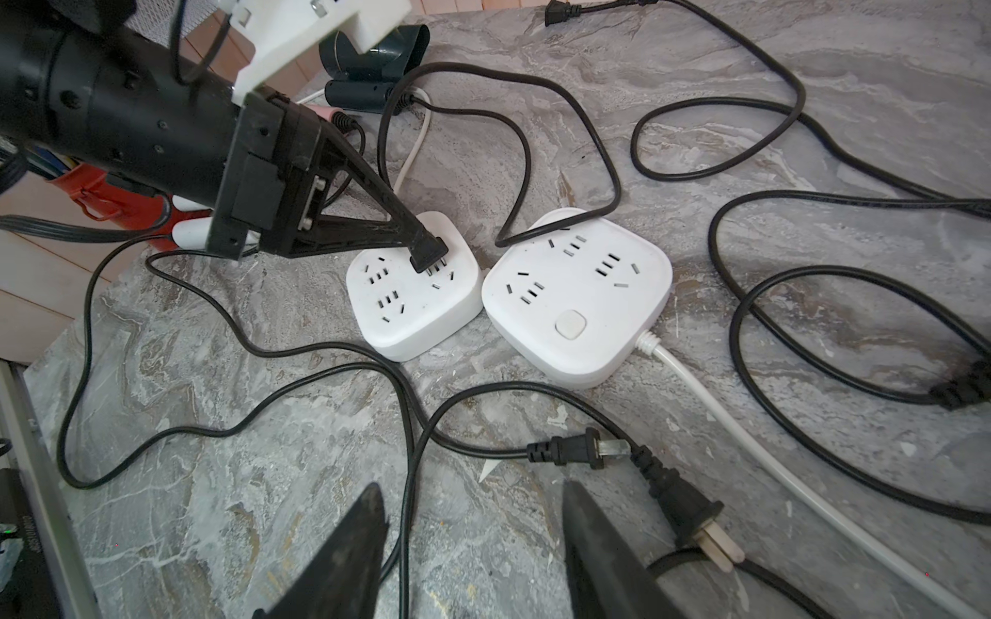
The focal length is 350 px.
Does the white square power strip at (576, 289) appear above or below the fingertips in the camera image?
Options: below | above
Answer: above
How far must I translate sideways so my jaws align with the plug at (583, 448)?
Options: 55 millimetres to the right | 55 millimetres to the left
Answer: 55 millimetres to the right
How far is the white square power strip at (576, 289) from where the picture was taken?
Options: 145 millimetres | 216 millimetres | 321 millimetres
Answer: 216 millimetres
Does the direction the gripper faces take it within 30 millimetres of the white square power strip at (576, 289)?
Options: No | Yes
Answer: No
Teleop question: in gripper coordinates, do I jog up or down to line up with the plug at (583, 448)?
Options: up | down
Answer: down
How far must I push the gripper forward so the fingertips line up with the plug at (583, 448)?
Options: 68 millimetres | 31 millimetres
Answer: 68 millimetres
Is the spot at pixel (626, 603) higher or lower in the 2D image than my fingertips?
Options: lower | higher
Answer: lower
